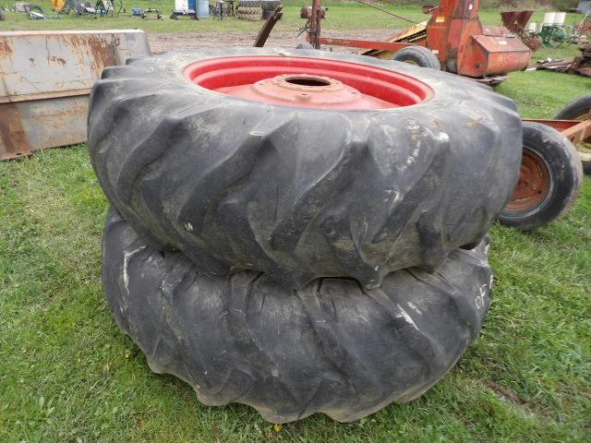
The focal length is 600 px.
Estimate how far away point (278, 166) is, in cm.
187.6
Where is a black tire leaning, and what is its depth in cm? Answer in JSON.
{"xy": [292, 192], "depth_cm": 187.3}
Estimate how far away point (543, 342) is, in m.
2.795
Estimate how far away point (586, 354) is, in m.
2.749
